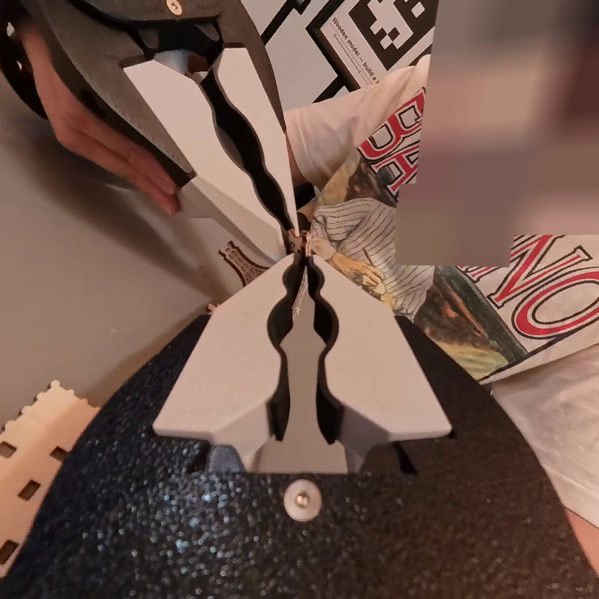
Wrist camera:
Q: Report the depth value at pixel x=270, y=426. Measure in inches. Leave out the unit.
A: 2.8
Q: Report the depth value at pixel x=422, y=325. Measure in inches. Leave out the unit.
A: 13.9
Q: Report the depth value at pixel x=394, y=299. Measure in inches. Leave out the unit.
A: 14.5
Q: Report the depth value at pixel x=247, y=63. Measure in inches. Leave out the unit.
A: 5.5
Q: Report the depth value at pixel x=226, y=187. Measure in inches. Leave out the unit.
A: 5.1
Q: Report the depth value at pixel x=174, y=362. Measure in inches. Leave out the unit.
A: 3.2
